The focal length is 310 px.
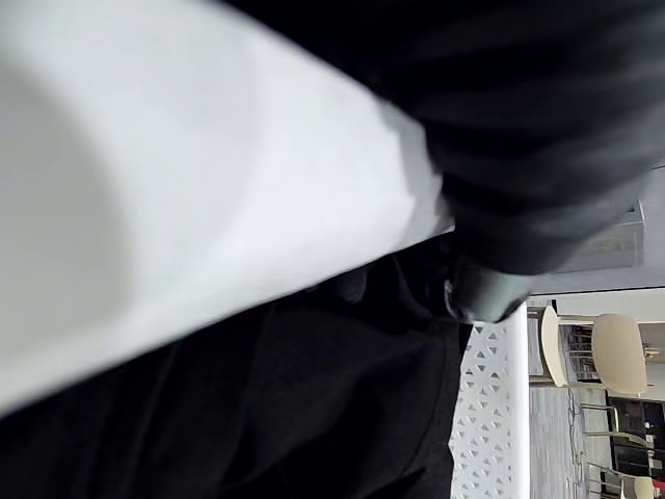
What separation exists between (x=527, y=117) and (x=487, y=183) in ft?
0.043

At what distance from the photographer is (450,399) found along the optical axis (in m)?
0.114

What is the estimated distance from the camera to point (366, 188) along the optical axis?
0.232 ft

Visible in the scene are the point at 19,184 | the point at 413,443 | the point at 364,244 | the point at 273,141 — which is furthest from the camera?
the point at 413,443

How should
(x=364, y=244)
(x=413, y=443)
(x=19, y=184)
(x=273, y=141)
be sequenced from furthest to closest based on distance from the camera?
(x=413, y=443), (x=364, y=244), (x=273, y=141), (x=19, y=184)

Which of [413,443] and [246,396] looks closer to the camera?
[246,396]

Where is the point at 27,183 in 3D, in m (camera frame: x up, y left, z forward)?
(0.007, 0.031, 0.030)

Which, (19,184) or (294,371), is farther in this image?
(294,371)

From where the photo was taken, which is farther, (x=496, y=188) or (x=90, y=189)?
(x=496, y=188)

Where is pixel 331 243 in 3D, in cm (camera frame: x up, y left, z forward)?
(0.4, 0.2, 7.2)

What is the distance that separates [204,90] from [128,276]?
26 mm

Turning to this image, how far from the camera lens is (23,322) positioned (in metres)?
0.035

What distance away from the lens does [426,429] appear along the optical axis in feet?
0.342

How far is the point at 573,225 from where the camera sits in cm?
6.5

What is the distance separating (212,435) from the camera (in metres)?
0.058

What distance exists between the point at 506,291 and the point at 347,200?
0.052m

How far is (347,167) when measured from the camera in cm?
6.6

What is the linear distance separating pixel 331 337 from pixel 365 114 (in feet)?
0.199

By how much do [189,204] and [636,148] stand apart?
0.080m

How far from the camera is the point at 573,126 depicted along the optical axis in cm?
5.3

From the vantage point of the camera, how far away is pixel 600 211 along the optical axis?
66 mm

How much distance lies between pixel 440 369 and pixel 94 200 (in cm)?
10.6

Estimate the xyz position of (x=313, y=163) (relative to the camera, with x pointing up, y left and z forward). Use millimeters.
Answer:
(18, 5, 58)
